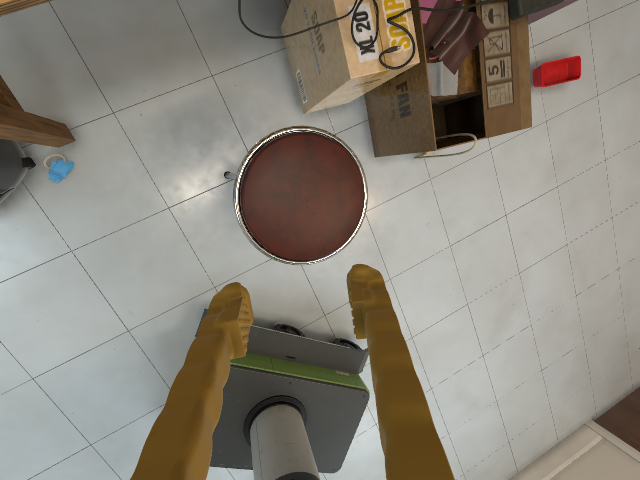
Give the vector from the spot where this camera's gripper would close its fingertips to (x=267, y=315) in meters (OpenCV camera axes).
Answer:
(-0.181, 0.245, 0.988)

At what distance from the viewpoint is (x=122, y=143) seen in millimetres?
925

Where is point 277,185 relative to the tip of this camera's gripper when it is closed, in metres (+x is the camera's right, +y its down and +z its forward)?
(-0.073, -0.139, 0.458)

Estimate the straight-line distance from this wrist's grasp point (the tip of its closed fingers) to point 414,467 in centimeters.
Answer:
11.5

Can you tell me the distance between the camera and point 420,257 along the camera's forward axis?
129.9 centimetres

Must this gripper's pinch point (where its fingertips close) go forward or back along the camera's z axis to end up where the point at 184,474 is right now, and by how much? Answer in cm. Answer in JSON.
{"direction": "back", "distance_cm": 10.2}

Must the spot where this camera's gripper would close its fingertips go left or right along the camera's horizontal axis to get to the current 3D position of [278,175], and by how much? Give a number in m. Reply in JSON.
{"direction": "left", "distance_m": 0.071}

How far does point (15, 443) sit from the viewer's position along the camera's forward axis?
1002mm

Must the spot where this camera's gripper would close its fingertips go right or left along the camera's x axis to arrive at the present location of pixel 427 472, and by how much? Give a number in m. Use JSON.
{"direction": "right", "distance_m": 0.031}

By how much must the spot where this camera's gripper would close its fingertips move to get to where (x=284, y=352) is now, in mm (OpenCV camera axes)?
(-106, 338, 869)

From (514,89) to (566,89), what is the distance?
2.478 feet

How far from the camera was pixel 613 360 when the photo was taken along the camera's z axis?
1811 millimetres

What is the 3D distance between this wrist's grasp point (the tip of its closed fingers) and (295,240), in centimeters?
49.4

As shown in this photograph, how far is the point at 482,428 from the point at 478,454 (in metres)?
0.155

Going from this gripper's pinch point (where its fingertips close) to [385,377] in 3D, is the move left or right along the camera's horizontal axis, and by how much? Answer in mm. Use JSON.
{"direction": "right", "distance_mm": 29}

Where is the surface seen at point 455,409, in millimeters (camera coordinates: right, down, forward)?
(652, 816, 1527)

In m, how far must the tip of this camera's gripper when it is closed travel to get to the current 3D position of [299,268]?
0.992

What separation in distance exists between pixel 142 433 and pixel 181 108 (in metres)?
1.104

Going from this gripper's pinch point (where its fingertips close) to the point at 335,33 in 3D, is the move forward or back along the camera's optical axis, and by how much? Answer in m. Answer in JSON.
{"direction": "forward", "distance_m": 0.488}

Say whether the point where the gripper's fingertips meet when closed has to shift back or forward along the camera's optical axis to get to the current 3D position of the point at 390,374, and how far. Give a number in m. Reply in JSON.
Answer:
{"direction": "back", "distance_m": 0.082}
